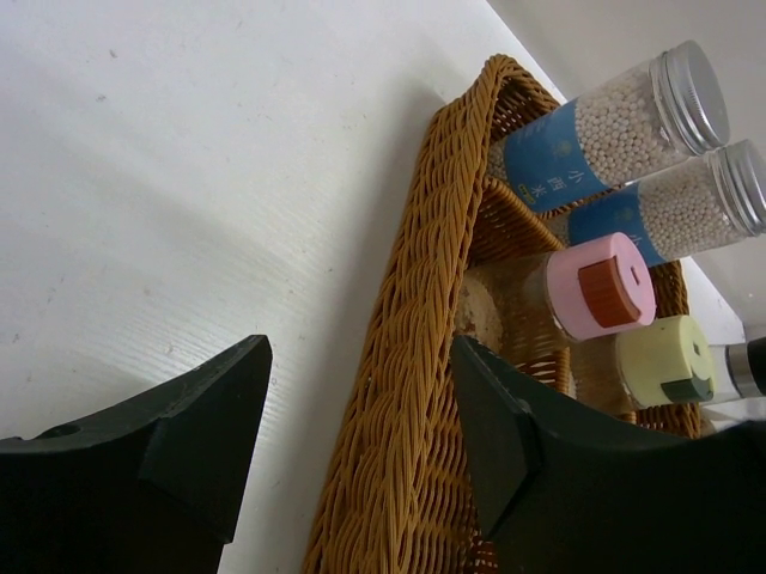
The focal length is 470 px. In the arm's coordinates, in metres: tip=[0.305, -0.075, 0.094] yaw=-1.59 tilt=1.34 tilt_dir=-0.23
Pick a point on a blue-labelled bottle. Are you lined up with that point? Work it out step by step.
Blue-labelled bottle: at (655, 116)
Going straight down, the gripper lands at: (244, 383)
Gap right in the picture ≈ 0.141 m
Gap up in the picture ≈ 0.132 m
Picture right, in the arm's axes = (cos(yaw), sin(yaw)) = (cos(-1.59), sin(-1.59)) = (-0.019, -1.000)
Picture up, in the arm's axes = (-sin(yaw), cos(yaw)) = (1.000, -0.019)
Move = gap right × picture right + gap up × picture up = 0.141 × (-0.019, -1.000) + 0.132 × (1.000, -0.019) = (0.129, -0.144) m
New position = tip + move = (0.305, -0.075) + (0.129, -0.144) = (0.434, -0.219) m
Distance to move = √(0.129² + (-0.144)²) = 0.193 m
Lined up (within 0.02 m)? 0.193 ≥ 0.02, so no
